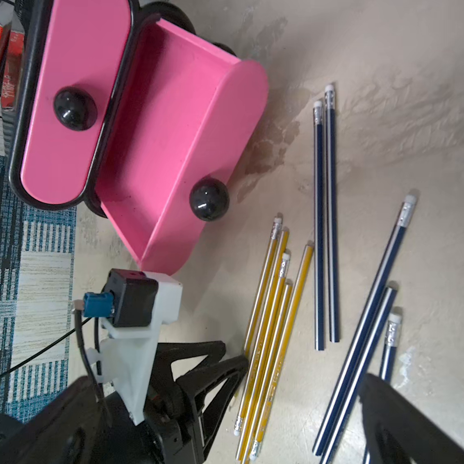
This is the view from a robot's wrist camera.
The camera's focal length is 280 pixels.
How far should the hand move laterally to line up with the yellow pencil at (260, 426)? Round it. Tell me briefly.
Looks like 3 cm to the right.

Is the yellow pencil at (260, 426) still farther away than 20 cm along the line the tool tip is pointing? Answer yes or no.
No

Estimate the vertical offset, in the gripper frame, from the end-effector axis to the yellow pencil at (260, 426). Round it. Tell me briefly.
The gripper should go 17 cm down.

